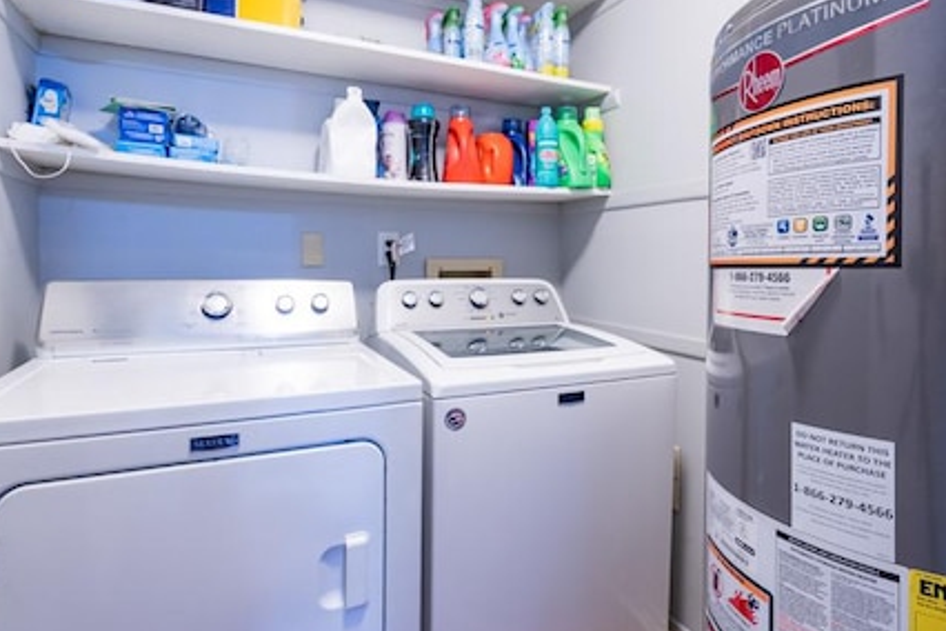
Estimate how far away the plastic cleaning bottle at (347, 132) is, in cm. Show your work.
Opposite edges: (350, 85), (349, 179)
Actual size ≈ 31.7 cm
Size in pixels = √((350 - 349)² + (179 - 85)²) = 94 px
Focal length ≈ 540 px
Distance from the camera = focal length × actual size / size in pixels = 540 × 31.7 / 94 = 182.1 cm
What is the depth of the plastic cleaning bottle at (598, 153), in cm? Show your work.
Opposite edges: (590, 105), (603, 190)
Actual size ≈ 33.4 cm
Size in pixels = √((603 - 590)² + (190 - 105)²) = 86 px
Distance from the camera = focal length × actual size / size in pixels = 540 × 33.4 / 86 = 209.7 cm
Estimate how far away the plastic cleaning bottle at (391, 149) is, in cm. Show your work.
Opposite edges: (393, 109), (393, 179)
Actual size ≈ 25.4 cm
Size in pixels = 179 - 109 = 70 px
Distance from the camera = focal length × actual size / size in pixels = 540 × 25.4 / 70 = 195.9 cm
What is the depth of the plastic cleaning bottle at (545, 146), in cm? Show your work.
Opposite edges: (547, 105), (547, 187)
Actual size ≈ 31.8 cm
Size in pixels = 187 - 105 = 82 px
Distance from the camera = focal length × actual size / size in pixels = 540 × 31.8 / 82 = 209.4 cm
